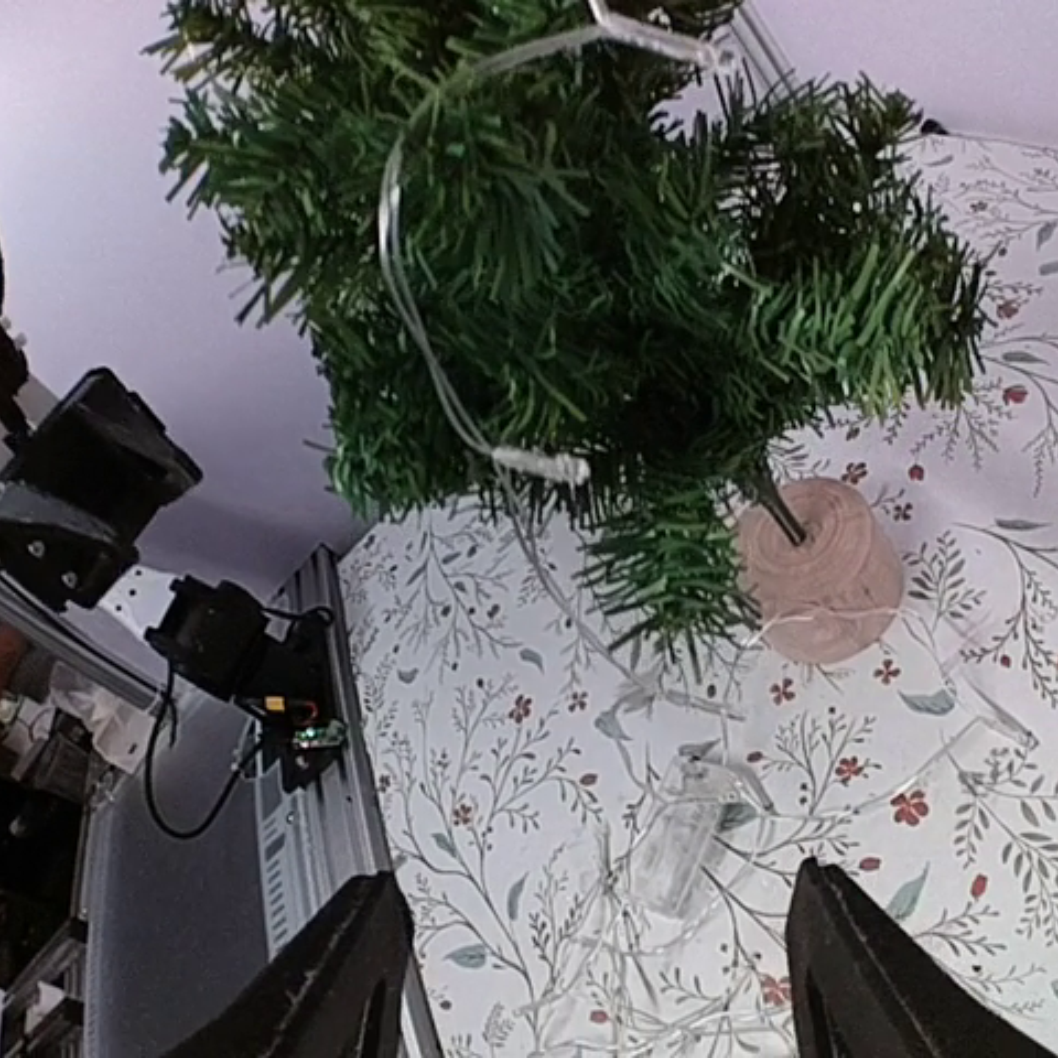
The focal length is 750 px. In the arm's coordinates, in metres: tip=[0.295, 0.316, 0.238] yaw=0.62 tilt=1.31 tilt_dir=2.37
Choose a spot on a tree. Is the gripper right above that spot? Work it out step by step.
Tree: pixel (651, 292)
Spot straight below the gripper: (937, 1013)
Offset right in the image: about 0.024 m (as if seen from straight overhead; perspective puts the point's pixel left of the landing spot)
Offset up in the image: about 0.154 m
Image right, in the arm's axes = (cos(yaw), sin(yaw)) = (cos(0.62), sin(0.62)) = (0.814, 0.581)
Image up, in the arm's axes = (-sin(yaw), cos(yaw)) = (-0.581, 0.814)
Move = offset right * image right + offset up * image up = 0.024 * (0.814, 0.581) + 0.154 * (-0.581, 0.814) = (-0.070, 0.139) m
Target = tip + move = (0.295, 0.316) + (-0.070, 0.139) = (0.225, 0.455) m
Distance to move = sqrt((-0.070)^2 + 0.139^2) = 0.156 m
Lined up (within 0.02 m)? 0.156 >= 0.02, so no
